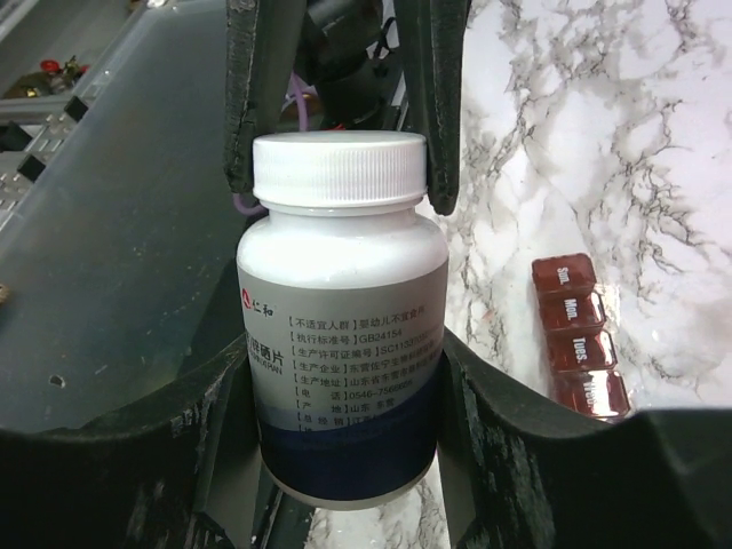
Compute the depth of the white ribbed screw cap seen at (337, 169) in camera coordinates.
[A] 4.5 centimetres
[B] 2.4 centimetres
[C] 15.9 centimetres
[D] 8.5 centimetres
D

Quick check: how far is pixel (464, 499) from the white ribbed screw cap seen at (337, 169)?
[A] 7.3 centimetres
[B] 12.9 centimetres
A

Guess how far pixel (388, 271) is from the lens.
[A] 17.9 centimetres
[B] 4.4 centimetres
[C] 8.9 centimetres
C

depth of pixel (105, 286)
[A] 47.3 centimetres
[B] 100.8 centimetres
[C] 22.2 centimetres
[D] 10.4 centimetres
A

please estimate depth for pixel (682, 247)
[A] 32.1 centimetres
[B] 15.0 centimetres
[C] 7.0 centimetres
A

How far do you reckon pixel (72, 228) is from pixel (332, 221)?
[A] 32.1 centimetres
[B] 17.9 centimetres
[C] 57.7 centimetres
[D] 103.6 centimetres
C

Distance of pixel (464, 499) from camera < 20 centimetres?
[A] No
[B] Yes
B

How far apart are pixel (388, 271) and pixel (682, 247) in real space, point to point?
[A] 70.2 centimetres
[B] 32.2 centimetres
B

